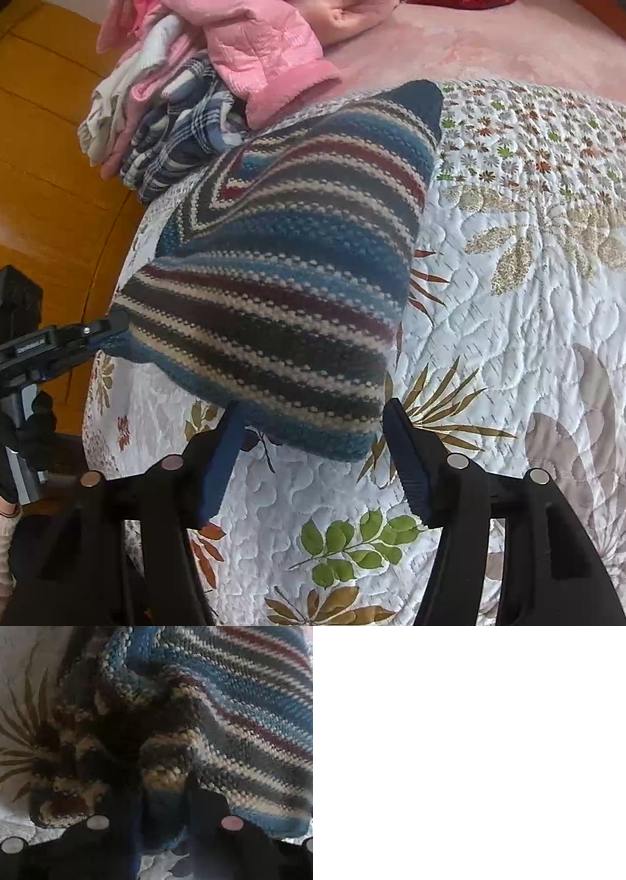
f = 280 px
How far away from the viewer does point (x=239, y=751) sit? (Unit: millimeters) Tell me briefly.
=> About 171 mm.
How far away from the viewer does point (x=148, y=862) sit? (Unit: millimeters) Tell me briefly.
=> About 222 mm.
How far away from the viewer does point (x=307, y=638) sit? (Unit: millimeters) Tell me briefly.
=> About 450 mm.
